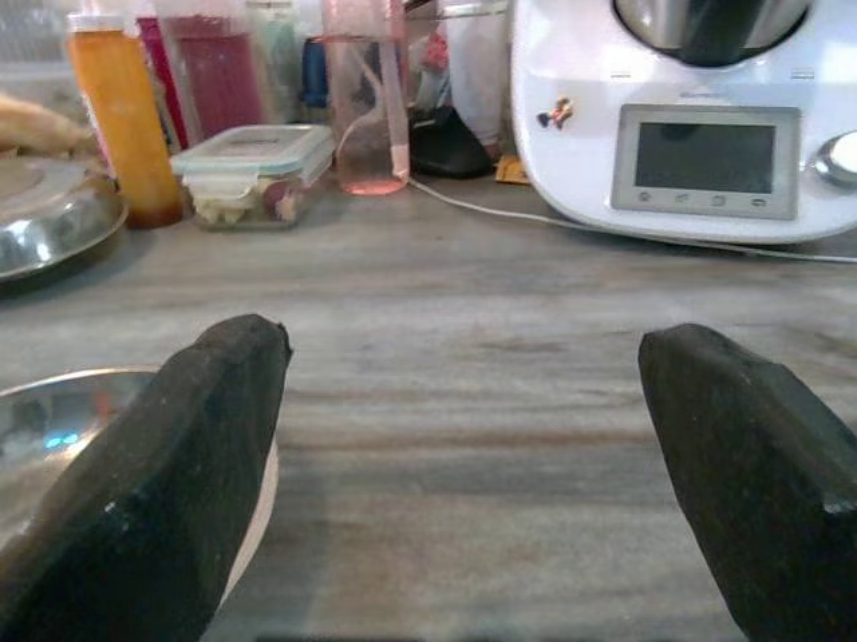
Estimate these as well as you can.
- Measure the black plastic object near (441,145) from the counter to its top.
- 5.8 centimetres
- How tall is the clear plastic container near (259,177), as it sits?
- 6.0 centimetres
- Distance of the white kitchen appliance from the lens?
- 39.3 centimetres
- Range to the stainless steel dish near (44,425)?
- 22.4 centimetres
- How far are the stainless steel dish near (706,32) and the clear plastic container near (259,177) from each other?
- 34.2 centimetres
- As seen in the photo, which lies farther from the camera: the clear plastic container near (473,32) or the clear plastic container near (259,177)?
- the clear plastic container near (473,32)
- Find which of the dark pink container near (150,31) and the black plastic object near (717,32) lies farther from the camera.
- the dark pink container
